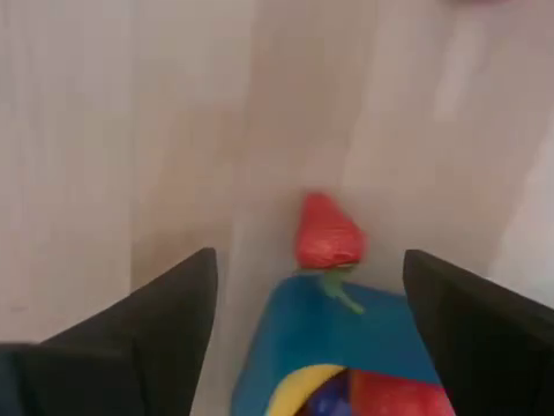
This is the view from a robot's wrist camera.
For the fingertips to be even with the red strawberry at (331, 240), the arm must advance 5 cm.
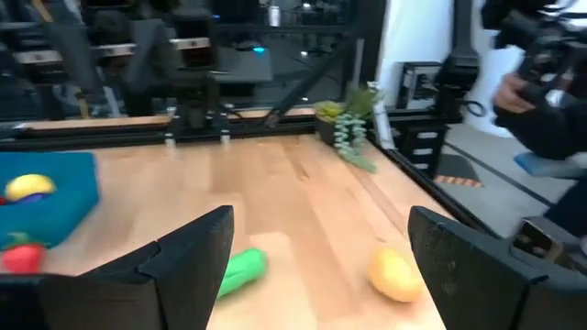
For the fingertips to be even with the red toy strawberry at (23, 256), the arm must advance 15 cm.
